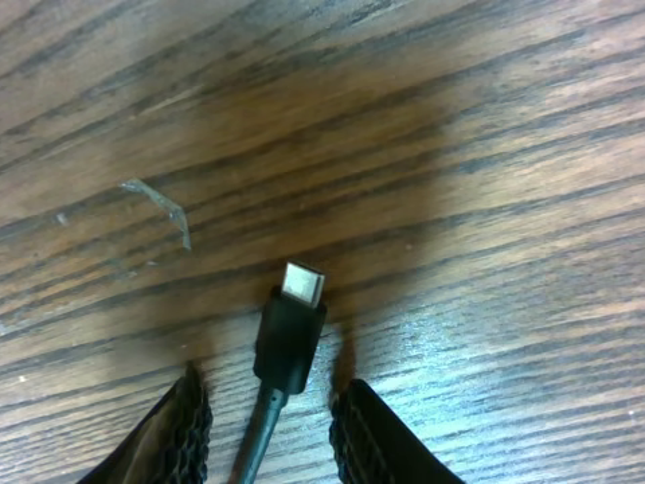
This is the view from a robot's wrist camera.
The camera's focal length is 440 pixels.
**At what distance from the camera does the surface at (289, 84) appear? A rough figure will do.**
Close to 8 centimetres.

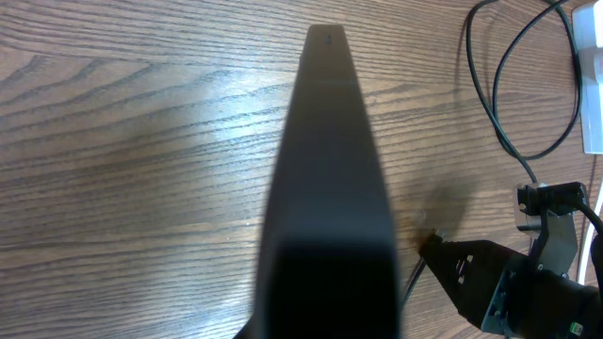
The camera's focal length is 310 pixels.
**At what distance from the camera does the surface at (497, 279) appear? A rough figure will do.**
Close to 23 centimetres.

